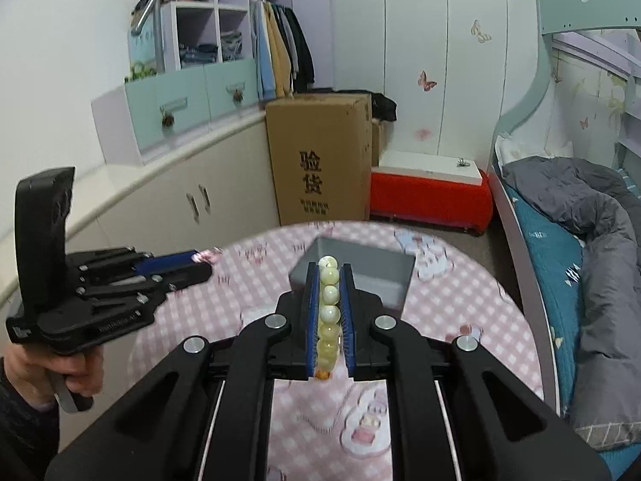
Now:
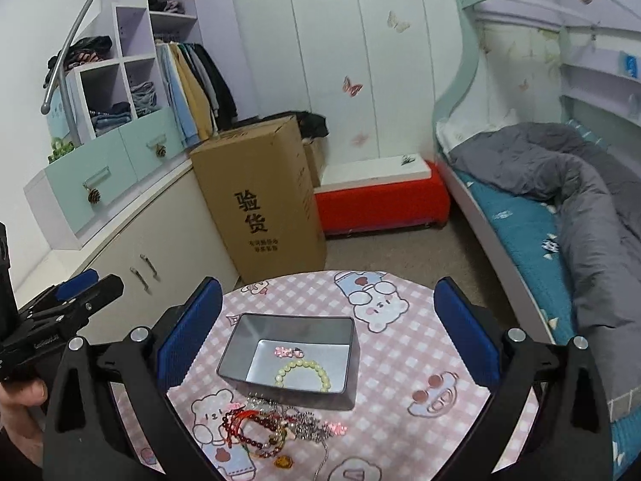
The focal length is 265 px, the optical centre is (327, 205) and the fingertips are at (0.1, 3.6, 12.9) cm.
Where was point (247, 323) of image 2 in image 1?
[319, 246]
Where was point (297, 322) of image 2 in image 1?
[364, 251]
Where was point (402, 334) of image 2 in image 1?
[444, 286]
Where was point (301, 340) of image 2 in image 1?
[361, 270]
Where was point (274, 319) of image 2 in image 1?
[345, 245]
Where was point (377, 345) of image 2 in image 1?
[423, 290]
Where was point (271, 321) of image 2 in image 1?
[341, 248]
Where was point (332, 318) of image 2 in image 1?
[395, 253]
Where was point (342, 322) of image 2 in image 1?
[404, 257]
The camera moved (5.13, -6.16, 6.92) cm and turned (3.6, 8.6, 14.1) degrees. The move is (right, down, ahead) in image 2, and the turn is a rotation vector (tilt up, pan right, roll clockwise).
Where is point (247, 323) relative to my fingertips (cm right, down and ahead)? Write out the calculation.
In image 1: (319, 246)
Lens distortion: too large to triangulate
Depth ≈ 30.2 cm
Right of the camera ≈ -10.1 cm
Down from the camera ≈ 14.9 cm
Offset = (right, down, depth) - fingertips = (-10.1, 14.9, 30.2) - (0.1, 3.6, 12.9) = (-10.2, 11.3, 17.3) cm
Between the fingers? no
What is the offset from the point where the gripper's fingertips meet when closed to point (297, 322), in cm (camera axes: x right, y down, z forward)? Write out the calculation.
In image 1: (364, 251)
Lens distortion: too large to triangulate
Depth ≈ 28.8 cm
Right of the camera ≈ -3.5 cm
Down from the camera ≈ 13.6 cm
Offset = (right, down, depth) - fingertips = (-3.5, 13.6, 28.8) - (0.1, 3.6, 12.9) = (-3.6, 10.0, 15.9) cm
Between the fingers? no
